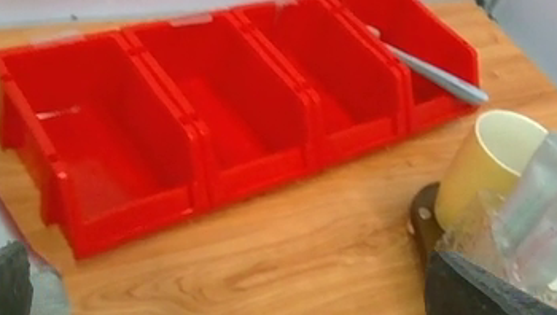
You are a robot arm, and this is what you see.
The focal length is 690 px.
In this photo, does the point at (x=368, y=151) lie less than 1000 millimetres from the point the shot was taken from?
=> Yep.
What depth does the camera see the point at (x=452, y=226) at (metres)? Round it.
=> 0.59
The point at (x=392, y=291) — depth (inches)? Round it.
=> 24
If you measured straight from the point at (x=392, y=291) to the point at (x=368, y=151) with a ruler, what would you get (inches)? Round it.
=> 7
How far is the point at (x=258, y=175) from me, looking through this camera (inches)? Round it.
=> 23
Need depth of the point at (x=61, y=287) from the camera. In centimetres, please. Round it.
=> 47
